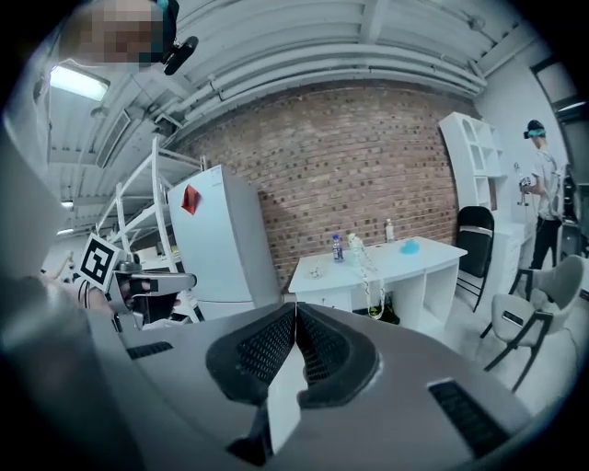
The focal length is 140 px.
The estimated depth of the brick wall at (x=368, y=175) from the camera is 111 centimeters.
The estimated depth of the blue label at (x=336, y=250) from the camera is 98 centimeters.
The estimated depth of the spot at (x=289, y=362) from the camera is 90 centimeters.
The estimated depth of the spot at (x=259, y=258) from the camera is 103 centimeters.
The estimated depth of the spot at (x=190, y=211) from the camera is 74 centimeters.
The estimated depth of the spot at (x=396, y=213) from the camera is 112 centimeters.
